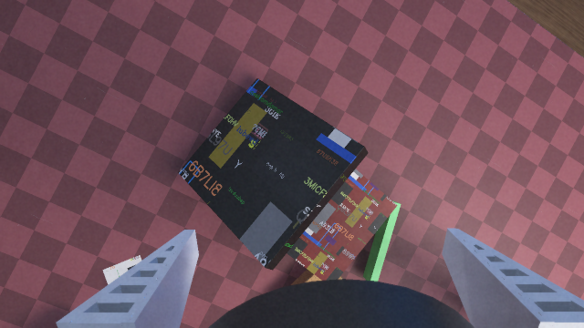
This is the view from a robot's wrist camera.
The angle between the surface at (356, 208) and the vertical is 90°.
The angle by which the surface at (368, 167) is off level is 0°.
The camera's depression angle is 78°.
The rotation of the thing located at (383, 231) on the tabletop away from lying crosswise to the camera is 74°.
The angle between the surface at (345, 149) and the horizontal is 45°.
